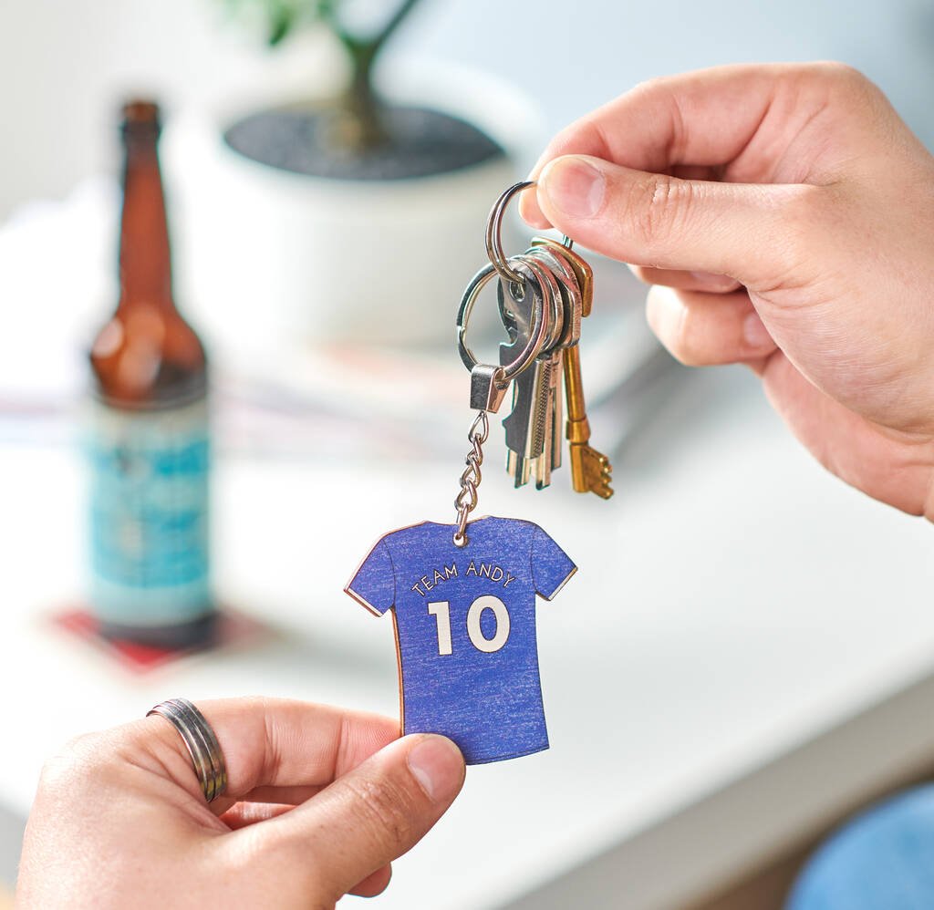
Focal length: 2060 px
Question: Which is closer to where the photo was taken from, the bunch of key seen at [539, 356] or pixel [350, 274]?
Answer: bunch of key seen at [539, 356]

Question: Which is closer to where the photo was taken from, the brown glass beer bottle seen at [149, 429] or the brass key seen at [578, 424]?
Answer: brass key

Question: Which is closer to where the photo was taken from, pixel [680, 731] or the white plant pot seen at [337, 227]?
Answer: pixel [680, 731]

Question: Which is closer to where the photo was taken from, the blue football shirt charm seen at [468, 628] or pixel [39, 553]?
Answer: blue football shirt charm seen at [468, 628]

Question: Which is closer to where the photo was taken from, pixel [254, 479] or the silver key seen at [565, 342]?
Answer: silver key seen at [565, 342]

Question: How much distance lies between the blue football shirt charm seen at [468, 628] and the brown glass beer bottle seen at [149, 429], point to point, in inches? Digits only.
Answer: 9.3

